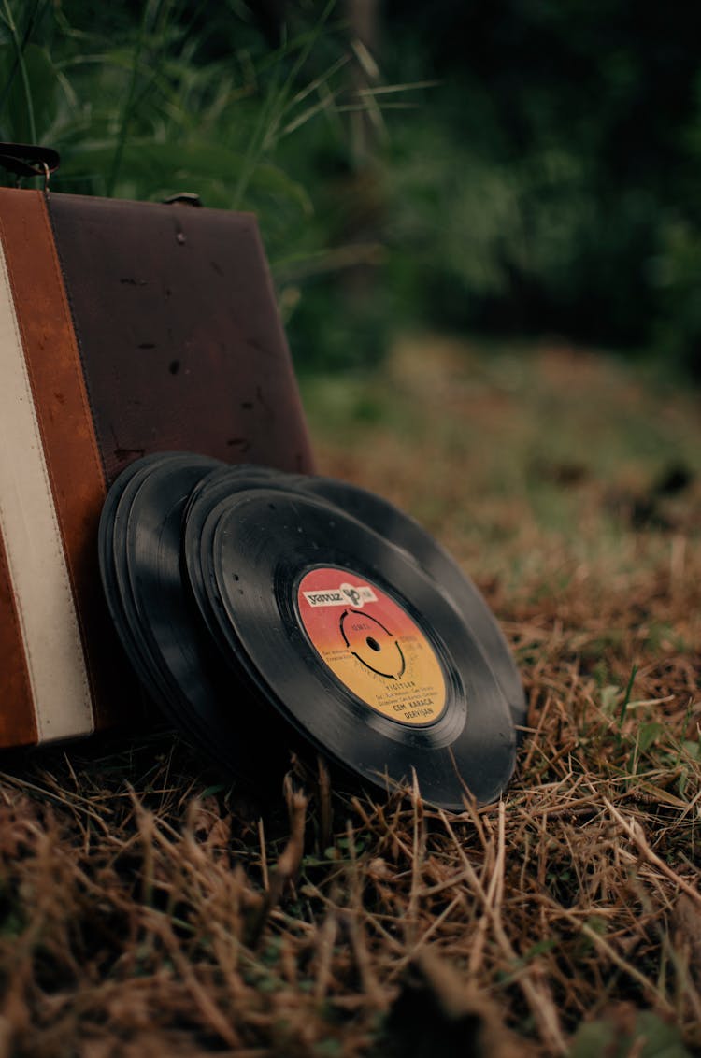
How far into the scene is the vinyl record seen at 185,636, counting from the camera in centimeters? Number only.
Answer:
48.7
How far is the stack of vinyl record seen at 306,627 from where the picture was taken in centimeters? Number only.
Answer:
52.2
